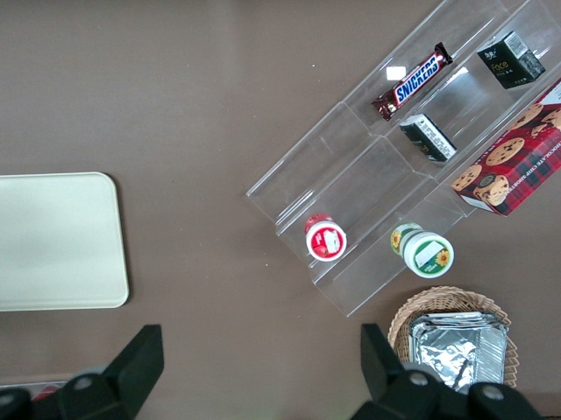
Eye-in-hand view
<question>Estimate the true distance between the spot at (472, 255) and the spot at (158, 218). Give it in inches.</question>
<answer>They're about 22.5 in apart.</answer>
<question>Tell me the distance between the camera and the spot at (109, 281). Give it in inches.</question>
<answer>Maybe 25.7 in.</answer>
<question>What's the camera's distance to the spot at (308, 68)? Give it in inches.</question>
<answer>Close to 22.7 in.</answer>
<question>Looking at this photo, what's the depth of the spot at (386, 66)? Give it in inches.</question>
<answer>I'd estimate 22.4 in.</answer>
